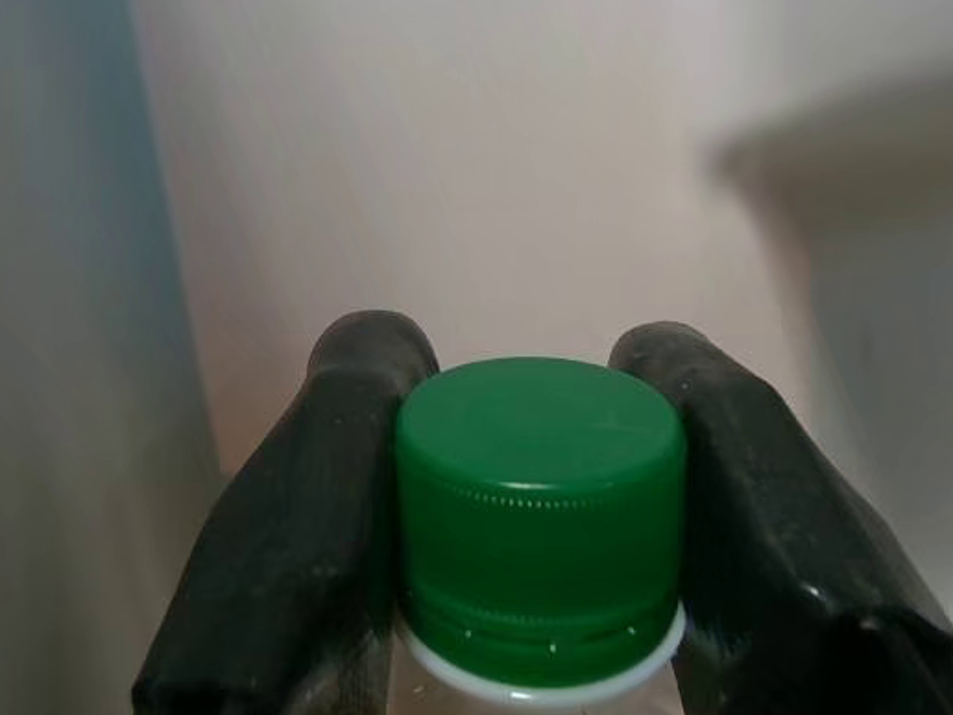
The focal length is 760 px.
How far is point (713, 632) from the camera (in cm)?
6.4
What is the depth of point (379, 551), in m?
0.062
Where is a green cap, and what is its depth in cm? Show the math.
Location: (543, 464)
Endpoints: (401, 522), (682, 522)
Size in the image = 682 - 401 = 281 px
Real size ≈ 2.4 cm
Depth = focal length * real size / size in the image = 760 * 2.4 / 281 = 6.5 cm
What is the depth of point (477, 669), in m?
0.064
